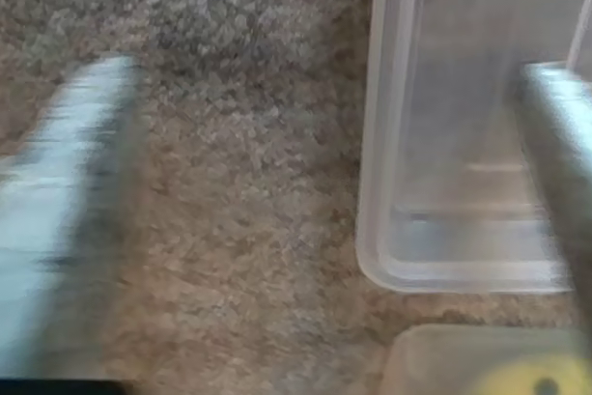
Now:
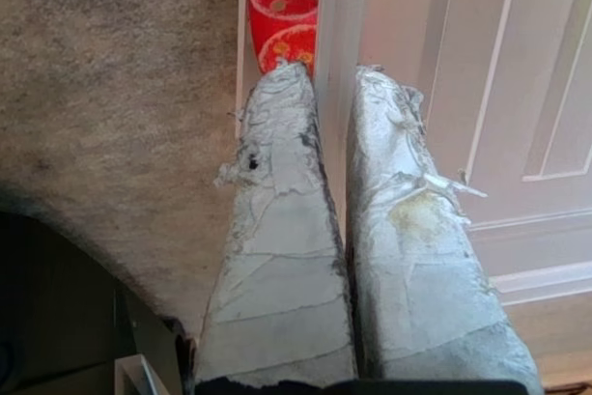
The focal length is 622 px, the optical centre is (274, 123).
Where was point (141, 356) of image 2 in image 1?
out of view
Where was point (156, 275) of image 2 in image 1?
out of view
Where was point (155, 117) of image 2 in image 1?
out of view
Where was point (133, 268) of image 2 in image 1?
out of view
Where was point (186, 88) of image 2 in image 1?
out of view
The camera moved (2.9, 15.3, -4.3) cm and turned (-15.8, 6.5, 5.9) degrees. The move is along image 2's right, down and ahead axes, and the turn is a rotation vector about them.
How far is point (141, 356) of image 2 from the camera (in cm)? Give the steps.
Same point in image 1: out of view, so can't triangulate
Depth by eye ≈ 56.5 cm
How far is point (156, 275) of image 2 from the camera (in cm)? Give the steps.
Same point in image 1: out of view, so can't triangulate
Depth by eye ≈ 62.0 cm
